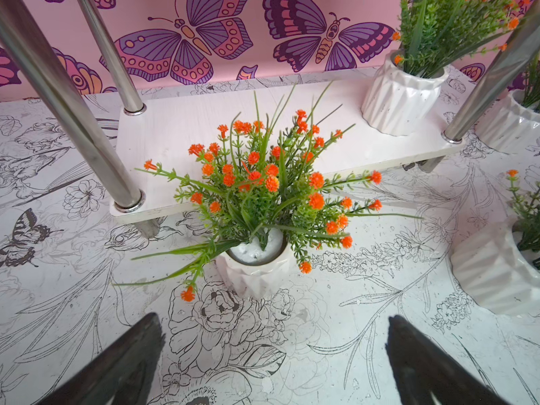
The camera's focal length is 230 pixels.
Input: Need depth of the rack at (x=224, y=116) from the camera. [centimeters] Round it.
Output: 35 cm.
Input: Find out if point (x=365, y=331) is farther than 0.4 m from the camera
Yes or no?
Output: No.
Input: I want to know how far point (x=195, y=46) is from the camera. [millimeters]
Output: 492 mm.
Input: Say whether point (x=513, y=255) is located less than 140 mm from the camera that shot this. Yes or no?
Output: No.
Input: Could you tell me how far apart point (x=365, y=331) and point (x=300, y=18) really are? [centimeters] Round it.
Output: 59 cm.
